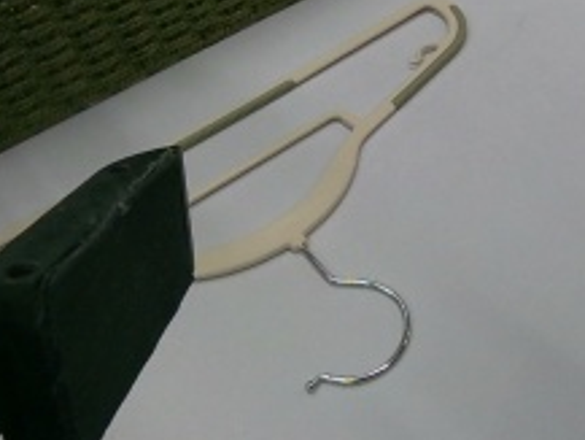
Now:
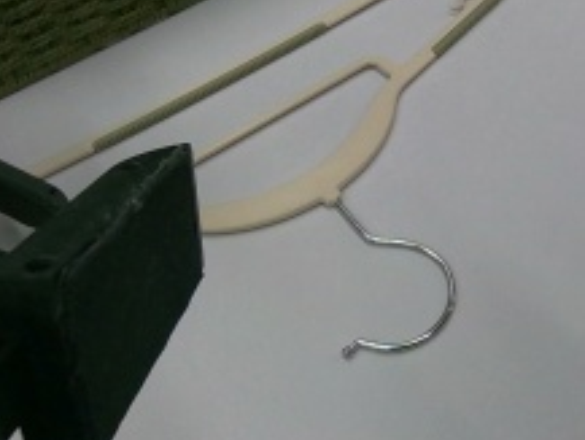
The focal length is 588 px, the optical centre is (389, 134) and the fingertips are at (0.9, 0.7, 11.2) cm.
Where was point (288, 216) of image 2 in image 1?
[256, 262]
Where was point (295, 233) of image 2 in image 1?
[262, 278]
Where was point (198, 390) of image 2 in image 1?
[166, 428]
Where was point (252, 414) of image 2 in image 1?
out of view
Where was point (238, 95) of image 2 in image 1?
[213, 149]
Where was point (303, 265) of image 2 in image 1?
[269, 308]
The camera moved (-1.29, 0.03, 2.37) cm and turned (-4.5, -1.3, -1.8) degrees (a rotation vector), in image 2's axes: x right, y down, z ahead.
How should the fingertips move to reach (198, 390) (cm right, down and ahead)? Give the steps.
In image 1: (166, 428)
Lens distortion: small
With the camera's turn undone = (166, 428) rotated by (4.5, 1.3, 1.8) degrees = (180, 364)
Shift in y = 364 - 390 = -26 px
Pixels from centre = 364 - 134 = 230 px
Depth = (focal length * move down - pixels from centre * move ahead) / shift = (588 * 0.03 - 230 * 2.37) / (-26) = (17.64 - 545.1) / (-26) = -527.46 / (-26) = 20.3 cm
Right of the camera = (x - centre x) * depth / focal length = (198 - 389) * 20.3 / 588 = -6.6 cm
Down from the camera = (y - centre y) * depth / focal length = (390 - 134) * 20.3 / 588 = 8.8 cm
From the fingertips = (right, down, depth) - fingertips = (-6.6, 8.8, 20.3) - (0.9, 0.7, 11.2) = (-7.5, 8.1, 9.1) cm
If I closed now, would that point be between the fingertips? no
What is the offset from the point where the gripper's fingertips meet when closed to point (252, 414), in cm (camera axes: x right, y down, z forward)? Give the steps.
In image 1: out of view, so can't triangulate
Depth ~ 19.8 cm
Right of the camera = (x - centre x) * depth / focal length = (252 - 389) * 19.8 / 588 = -4.6 cm
Down from the camera = (y - centre y) * depth / focal length = (414 - 134) * 19.8 / 588 = 9.4 cm
From the fingertips = (right, down, depth) - fingertips = (-4.6, 9.4, 19.8) - (0.9, 0.7, 11.2) = (-5.5, 8.7, 8.6) cm
If I closed now, would that point be between the fingertips? no
